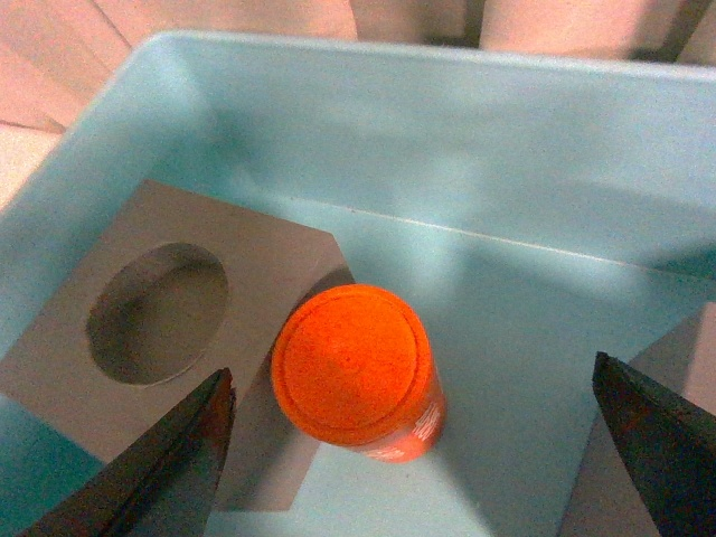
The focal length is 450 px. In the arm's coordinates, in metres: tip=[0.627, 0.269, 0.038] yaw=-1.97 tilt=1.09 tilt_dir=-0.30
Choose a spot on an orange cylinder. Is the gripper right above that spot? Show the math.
Orange cylinder: at (356, 375)
Going straight down, the gripper lands at: (402, 401)
Error right in the image ≈ -0.012 m
Error up in the image ≈ 0.008 m
Image right, in the arm's axes = (cos(yaw), sin(yaw)) = (cos(-1.97), sin(-1.97)) = (-0.389, -0.921)
Image up, in the arm's axes = (-sin(yaw), cos(yaw)) = (0.921, -0.389)
Move = error right * image right + error up * image up = -0.012 * (-0.389, -0.921) + 0.008 * (0.921, -0.389) = (0.012, 0.008) m
New position = tip + move = (0.627, 0.269) + (0.012, 0.008) = (0.639, 0.277) m
Length of the move = sqrt(0.012^2 + 0.008^2) = 0.014 m
Lined up (within 0.02 m)? 0.014 < 0.02, so yes
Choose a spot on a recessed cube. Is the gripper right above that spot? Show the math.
Recessed cube: at (157, 324)
Going straight down, the gripper lands at: (402, 401)
Error right in the image ≈ -0.085 m
Error up in the image ≈ 0.032 m
Image right, in the arm's axes = (cos(yaw), sin(yaw)) = (cos(-1.97), sin(-1.97)) = (-0.389, -0.921)
Image up, in the arm's axes = (-sin(yaw), cos(yaw)) = (0.921, -0.389)
Move = error right * image right + error up * image up = -0.085 * (-0.389, -0.921) + 0.032 * (0.921, -0.389) = (0.063, 0.066) m
New position = tip + move = (0.627, 0.269) + (0.063, 0.066) = (0.690, 0.335) m
Length of the move = sqrt(0.063^2 + 0.066^2) = 0.091 m
Lined up (within 0.02 m)? 0.091 >= 0.02, so no
